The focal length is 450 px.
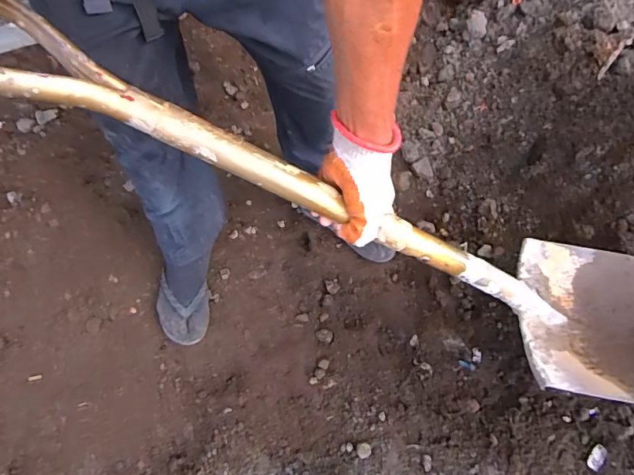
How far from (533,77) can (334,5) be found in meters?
0.82

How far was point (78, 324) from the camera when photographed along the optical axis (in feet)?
2.94

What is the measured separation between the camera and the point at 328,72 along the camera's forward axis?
587mm

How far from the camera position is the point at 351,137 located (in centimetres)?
42.8

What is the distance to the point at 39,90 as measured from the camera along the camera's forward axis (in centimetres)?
38.4

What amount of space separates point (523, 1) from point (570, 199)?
604 mm

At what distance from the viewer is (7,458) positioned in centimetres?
82.9

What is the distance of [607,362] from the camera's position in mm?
617

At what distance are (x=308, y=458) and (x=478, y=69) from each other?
3.117 ft

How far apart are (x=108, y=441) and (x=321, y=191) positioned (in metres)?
0.66

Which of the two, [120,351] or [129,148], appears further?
[120,351]

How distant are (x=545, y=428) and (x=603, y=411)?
3.73 inches

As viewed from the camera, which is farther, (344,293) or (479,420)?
(344,293)

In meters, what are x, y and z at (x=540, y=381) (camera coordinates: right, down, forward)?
(0.280, 0.177, 0.576)

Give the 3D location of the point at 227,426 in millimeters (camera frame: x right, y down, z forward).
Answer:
(-159, 333, 834)

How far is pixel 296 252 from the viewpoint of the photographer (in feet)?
3.24

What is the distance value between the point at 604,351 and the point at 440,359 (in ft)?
0.95

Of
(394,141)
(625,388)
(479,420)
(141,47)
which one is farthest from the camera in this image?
(479,420)

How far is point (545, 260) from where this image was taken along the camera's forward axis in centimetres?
67.7

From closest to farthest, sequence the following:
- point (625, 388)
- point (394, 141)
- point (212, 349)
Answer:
point (394, 141), point (625, 388), point (212, 349)

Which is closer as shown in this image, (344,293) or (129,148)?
(129,148)

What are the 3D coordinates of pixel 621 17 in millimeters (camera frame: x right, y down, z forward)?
(671, -488, 943)

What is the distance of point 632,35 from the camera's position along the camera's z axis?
935mm
